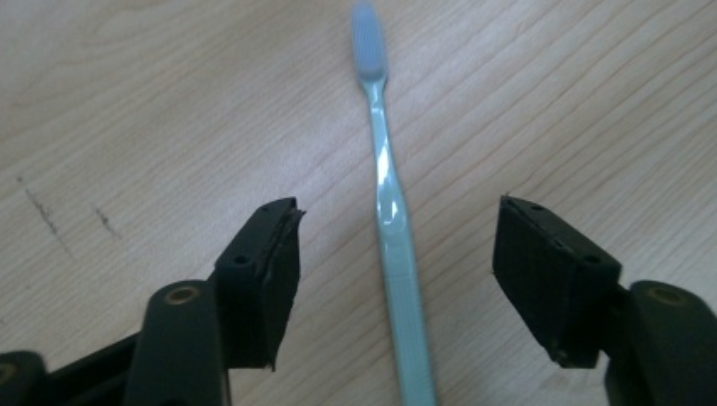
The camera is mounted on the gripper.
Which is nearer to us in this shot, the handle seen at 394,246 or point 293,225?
Point 293,225.
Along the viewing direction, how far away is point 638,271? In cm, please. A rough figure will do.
Approximately 14 centimetres.
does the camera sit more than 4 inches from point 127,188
Yes.
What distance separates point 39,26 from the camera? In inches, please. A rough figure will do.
Approximately 6 inches.
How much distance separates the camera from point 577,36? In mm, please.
Approximately 141 millimetres.
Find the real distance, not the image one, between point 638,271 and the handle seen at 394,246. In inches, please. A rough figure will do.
Approximately 4 inches.
